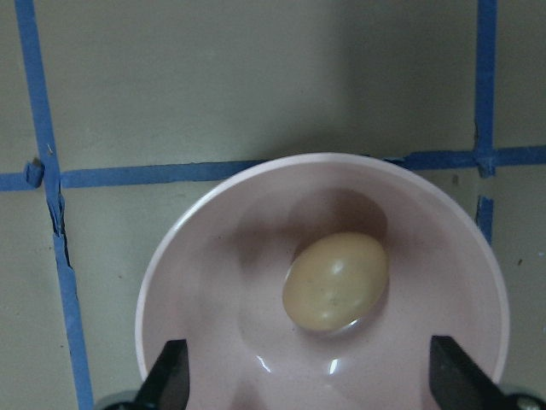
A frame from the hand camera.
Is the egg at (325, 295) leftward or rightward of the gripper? right
